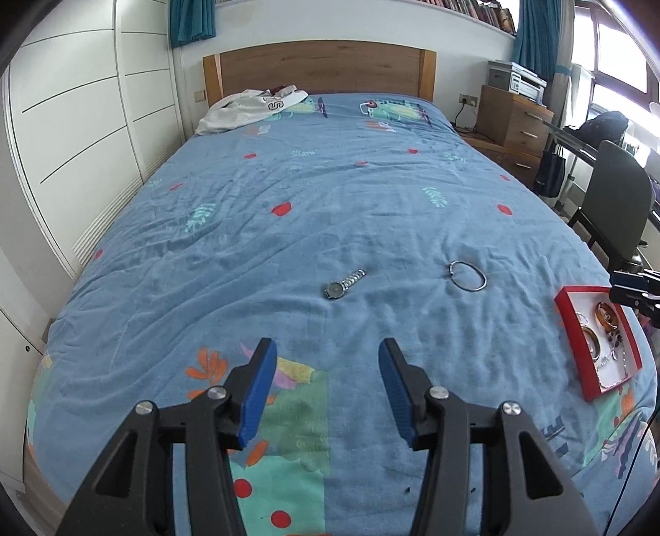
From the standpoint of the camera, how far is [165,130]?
49.79 inches

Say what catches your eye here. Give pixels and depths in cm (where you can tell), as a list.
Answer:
- wristwatch [343, 283]: 35.8 cm
- red box [559, 305]
- amber bangle [608, 315]
- blue bedspread [290, 228]: 44.1 cm
- silver bangle [468, 275]

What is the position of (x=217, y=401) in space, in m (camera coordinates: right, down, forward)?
(-0.036, 0.042, 0.069)

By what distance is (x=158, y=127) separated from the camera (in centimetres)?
116.8

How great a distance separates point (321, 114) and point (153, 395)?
1.32 meters

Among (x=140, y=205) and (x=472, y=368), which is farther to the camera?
(x=140, y=205)

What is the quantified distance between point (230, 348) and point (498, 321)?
366mm

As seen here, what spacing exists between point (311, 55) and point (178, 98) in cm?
99.7

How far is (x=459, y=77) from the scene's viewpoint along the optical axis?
1.35 m

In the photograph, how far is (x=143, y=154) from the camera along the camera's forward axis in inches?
41.62

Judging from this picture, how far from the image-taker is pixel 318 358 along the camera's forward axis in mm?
284

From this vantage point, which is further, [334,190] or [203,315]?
[334,190]

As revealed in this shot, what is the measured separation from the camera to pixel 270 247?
40.7cm

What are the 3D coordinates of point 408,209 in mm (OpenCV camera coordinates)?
(159, -121, 500)

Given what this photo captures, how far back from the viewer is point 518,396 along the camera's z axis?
228 millimetres

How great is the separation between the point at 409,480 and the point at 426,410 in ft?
0.68

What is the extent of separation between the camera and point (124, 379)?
0.805ft

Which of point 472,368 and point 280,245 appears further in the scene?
point 280,245
